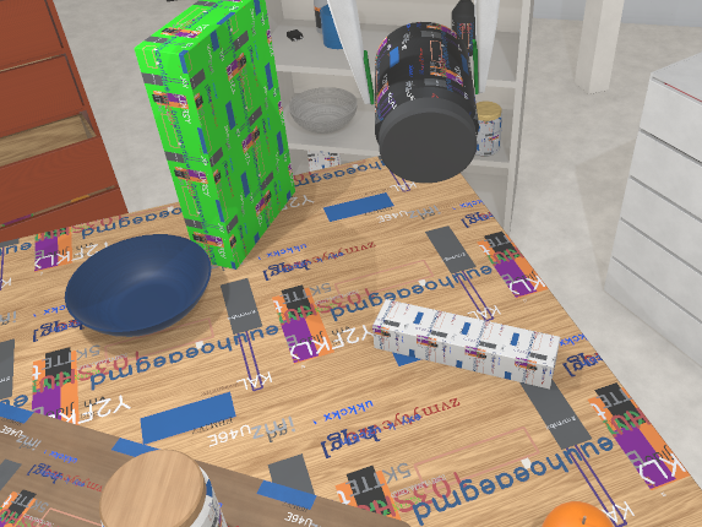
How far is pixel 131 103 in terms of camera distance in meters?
2.696

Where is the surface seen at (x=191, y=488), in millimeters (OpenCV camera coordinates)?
(-128, 182, 594)

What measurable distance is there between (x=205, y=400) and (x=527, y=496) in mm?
354

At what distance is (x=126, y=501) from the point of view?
59.1 cm

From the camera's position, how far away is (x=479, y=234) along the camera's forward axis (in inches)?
38.01

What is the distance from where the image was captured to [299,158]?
89.96 inches

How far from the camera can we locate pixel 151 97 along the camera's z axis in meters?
0.807

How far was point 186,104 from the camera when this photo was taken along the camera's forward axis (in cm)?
79.4

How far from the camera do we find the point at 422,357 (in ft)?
2.653

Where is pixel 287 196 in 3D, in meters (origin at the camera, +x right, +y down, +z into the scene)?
(-0.091, -0.096, 1.046)

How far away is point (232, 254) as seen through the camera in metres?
0.931

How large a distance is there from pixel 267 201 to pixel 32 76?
3.145ft

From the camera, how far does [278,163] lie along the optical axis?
999mm

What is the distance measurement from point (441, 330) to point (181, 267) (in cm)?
35.2

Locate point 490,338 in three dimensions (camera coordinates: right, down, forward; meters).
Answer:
(0.152, 0.082, 0.776)

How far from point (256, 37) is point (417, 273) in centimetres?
34.9
